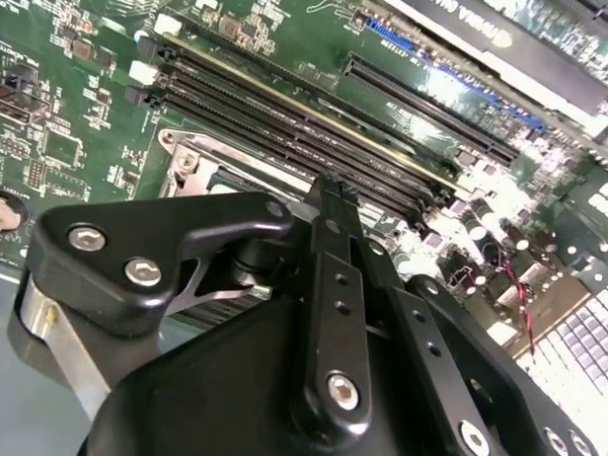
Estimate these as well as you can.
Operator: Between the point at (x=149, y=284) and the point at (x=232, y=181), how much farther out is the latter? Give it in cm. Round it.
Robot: The difference in camera distance, the point at (x=232, y=181) minus the point at (x=149, y=284), is 12 cm.
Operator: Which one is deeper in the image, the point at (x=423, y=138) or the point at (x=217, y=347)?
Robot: Of the point at (x=217, y=347) and the point at (x=423, y=138), the camera is farther from the point at (x=423, y=138).
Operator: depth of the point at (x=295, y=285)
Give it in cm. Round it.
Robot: The camera is separated from the point at (x=295, y=285) by 10 cm.
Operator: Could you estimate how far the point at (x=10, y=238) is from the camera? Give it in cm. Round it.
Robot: The point at (x=10, y=238) is at a depth of 22 cm.
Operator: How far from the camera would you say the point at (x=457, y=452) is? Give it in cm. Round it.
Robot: Relative to the camera, the point at (x=457, y=452) sits at a depth of 6 cm.
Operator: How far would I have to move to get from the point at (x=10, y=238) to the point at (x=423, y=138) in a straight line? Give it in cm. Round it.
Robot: Taking depth into account, the point at (x=10, y=238) and the point at (x=423, y=138) are 23 cm apart.
